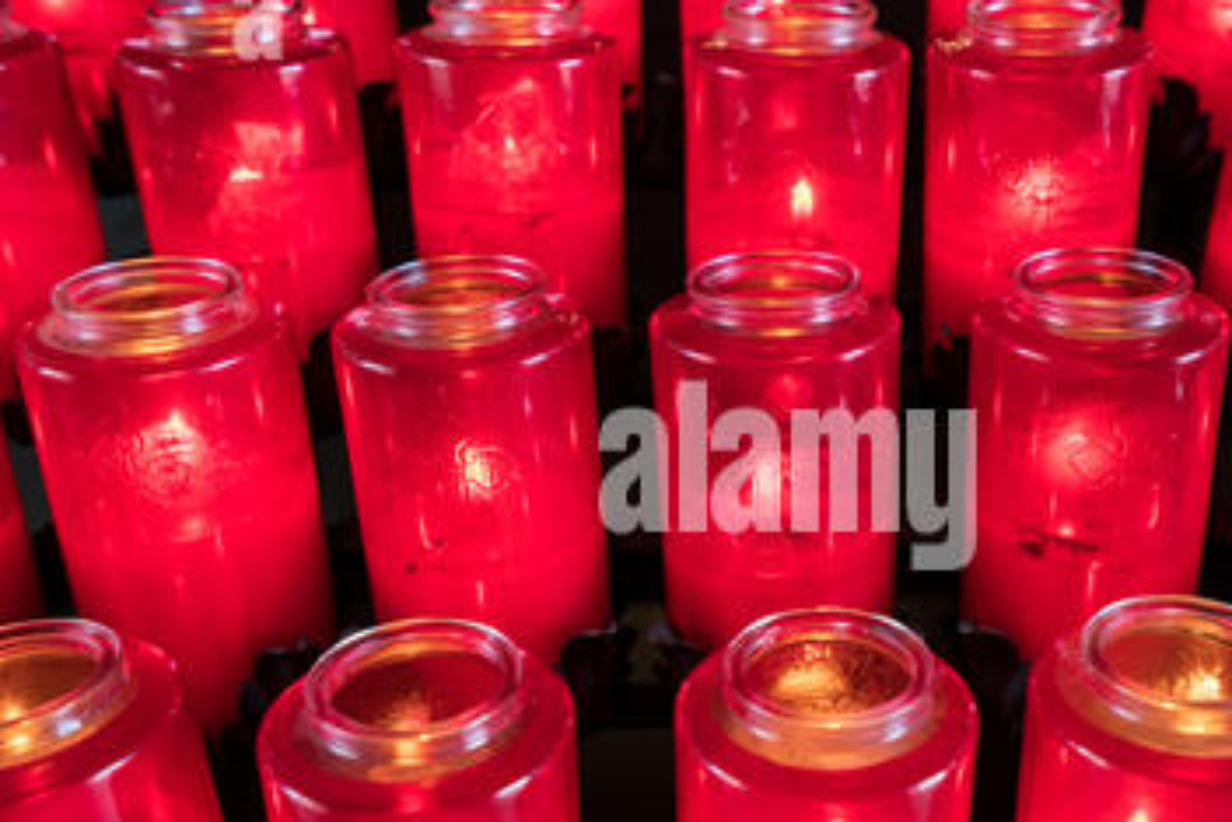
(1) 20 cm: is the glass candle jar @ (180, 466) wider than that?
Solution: No.
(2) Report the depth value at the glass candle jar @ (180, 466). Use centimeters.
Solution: 71.5 cm from the camera.
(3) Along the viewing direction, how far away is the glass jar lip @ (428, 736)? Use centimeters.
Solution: The depth is 58.9 cm.
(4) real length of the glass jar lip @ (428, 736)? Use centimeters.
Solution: around 6.0 cm
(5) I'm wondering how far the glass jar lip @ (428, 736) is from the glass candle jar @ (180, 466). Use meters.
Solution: Best guess: 0.177 m.
